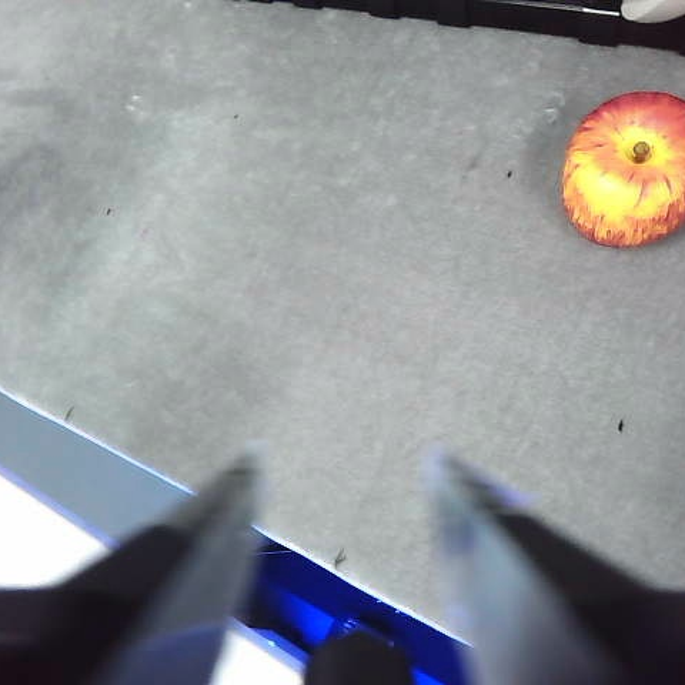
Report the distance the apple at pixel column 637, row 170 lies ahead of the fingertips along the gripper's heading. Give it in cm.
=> 19.9 centimetres
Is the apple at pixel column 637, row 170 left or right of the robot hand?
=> right
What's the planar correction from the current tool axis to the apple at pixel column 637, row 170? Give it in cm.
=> 13.7 centimetres to the right, 3.7 centimetres up
